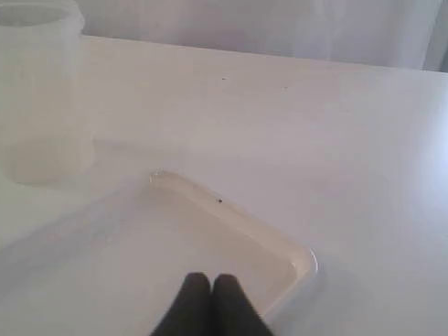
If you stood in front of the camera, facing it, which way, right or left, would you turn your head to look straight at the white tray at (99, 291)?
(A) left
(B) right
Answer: B
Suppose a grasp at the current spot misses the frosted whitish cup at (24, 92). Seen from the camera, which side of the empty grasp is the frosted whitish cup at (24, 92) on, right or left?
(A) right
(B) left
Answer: B
